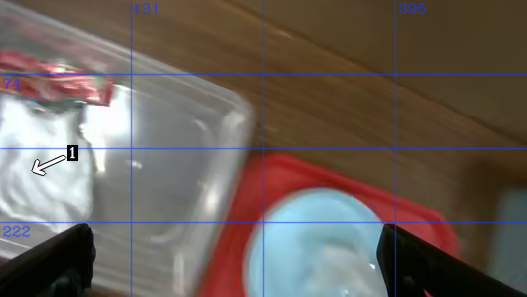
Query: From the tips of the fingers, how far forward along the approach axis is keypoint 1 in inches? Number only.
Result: 7.2
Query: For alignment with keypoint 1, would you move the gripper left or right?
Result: left
